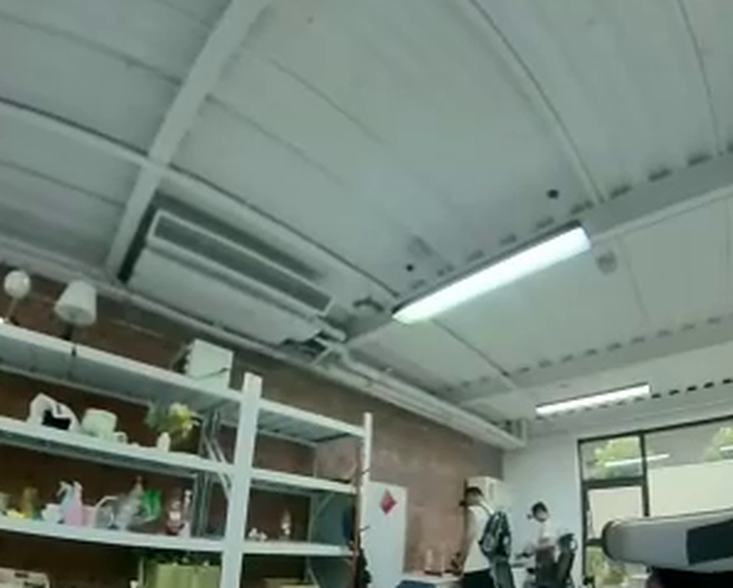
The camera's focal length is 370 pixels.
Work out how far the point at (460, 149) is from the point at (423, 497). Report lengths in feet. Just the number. 11.1
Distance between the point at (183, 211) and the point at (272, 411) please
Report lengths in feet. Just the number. 4.4
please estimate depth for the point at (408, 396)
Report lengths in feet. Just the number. 12.2
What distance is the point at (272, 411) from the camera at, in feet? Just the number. 6.9
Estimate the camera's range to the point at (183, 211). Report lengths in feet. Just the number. 7.1
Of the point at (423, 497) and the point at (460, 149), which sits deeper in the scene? point at (423, 497)
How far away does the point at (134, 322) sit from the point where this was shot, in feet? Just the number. 7.5
